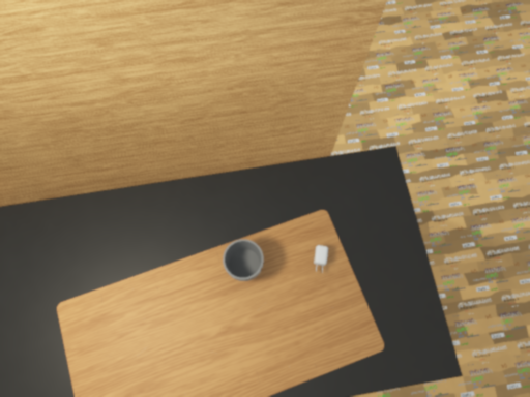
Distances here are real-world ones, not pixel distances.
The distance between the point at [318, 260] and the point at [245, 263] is 15.5 centimeters.
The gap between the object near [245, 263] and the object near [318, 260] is 10.9 centimeters.
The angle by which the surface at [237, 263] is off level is 0°.
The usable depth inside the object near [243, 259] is 6.2 centimeters.
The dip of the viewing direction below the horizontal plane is 72°.
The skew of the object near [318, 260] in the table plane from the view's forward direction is 10°.
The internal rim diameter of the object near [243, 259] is 7.4 centimeters.
